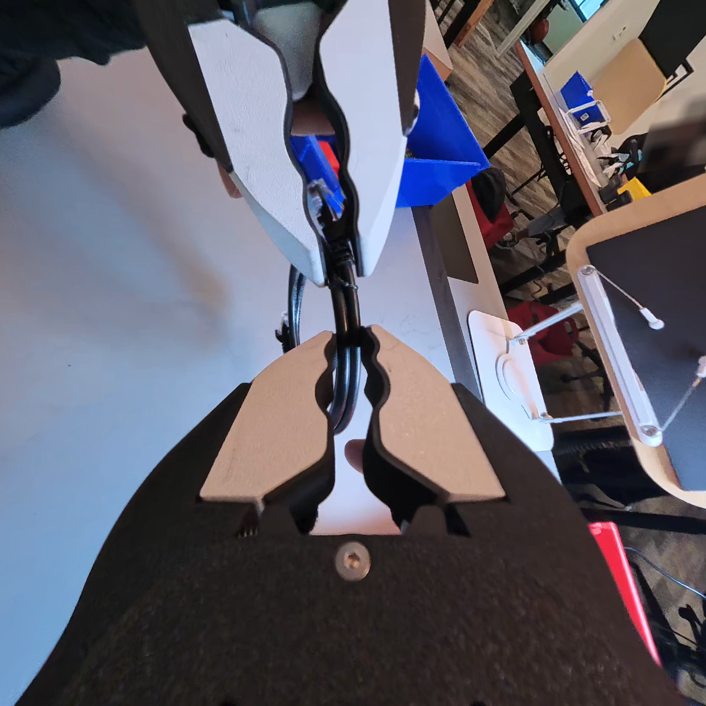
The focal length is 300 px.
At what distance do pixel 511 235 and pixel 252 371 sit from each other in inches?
101.56

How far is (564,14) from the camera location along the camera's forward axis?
4.065m

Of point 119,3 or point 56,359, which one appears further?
point 56,359

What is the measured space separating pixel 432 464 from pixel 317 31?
159 millimetres

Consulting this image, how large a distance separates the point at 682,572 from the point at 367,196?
370.0 centimetres

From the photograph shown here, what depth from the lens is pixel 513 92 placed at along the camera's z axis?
1739 mm

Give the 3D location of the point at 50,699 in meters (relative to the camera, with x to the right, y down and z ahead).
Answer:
(-0.040, 0.046, 0.039)

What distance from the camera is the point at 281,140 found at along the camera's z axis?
10.7 cm

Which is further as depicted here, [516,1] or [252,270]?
[516,1]

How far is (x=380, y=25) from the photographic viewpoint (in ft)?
0.331

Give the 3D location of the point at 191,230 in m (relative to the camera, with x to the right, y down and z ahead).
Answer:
(-0.153, -0.115, 0.279)

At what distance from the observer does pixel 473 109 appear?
10.172 ft

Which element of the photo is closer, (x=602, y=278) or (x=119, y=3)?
(x=119, y=3)

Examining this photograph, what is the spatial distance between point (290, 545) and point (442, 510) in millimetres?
31

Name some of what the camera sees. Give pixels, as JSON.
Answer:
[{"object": "cable", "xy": [345, 305]}]

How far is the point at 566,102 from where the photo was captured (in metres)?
1.781

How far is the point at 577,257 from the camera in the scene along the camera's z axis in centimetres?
38.3

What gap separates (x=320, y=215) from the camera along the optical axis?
13.8 cm
